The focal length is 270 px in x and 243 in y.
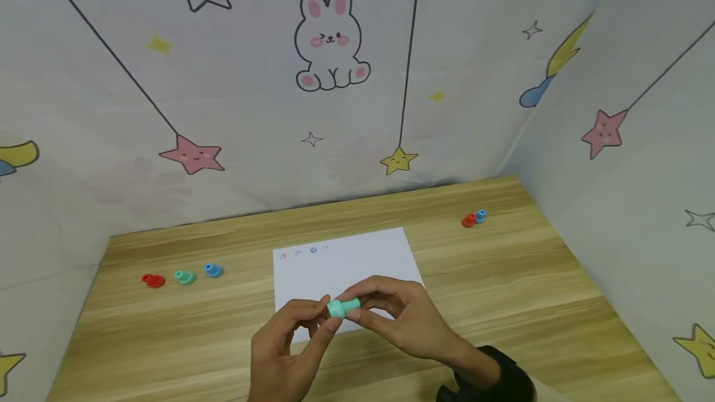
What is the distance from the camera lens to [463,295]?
53.8 cm

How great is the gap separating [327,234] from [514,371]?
41.9 centimetres

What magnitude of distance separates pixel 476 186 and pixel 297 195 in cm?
45.0

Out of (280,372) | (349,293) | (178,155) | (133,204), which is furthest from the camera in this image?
(133,204)

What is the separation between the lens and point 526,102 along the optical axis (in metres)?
0.522

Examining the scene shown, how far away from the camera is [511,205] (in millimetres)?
672

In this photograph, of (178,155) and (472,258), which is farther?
(472,258)

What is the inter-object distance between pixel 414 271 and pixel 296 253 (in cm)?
25.6

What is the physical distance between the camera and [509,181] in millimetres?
720

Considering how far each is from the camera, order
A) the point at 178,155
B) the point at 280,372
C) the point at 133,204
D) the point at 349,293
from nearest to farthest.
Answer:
the point at 280,372 → the point at 349,293 → the point at 178,155 → the point at 133,204

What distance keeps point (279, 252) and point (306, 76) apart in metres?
0.394

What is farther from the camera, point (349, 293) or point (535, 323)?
point (535, 323)

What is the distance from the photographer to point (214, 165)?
529 millimetres

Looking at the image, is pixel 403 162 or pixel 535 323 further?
pixel 403 162

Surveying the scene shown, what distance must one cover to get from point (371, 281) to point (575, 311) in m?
0.449

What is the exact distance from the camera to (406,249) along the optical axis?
23.66 inches

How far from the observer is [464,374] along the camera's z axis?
0.311m

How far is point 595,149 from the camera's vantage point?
0.526m

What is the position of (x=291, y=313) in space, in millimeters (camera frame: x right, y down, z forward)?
(-76, 135, 296)

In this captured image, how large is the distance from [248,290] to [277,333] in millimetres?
303

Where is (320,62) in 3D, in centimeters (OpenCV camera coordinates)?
(-6.1, -22.4, 39.9)

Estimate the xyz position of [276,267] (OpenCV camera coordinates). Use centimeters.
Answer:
(-18.1, 15.7, 57.9)

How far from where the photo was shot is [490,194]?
69.0 cm
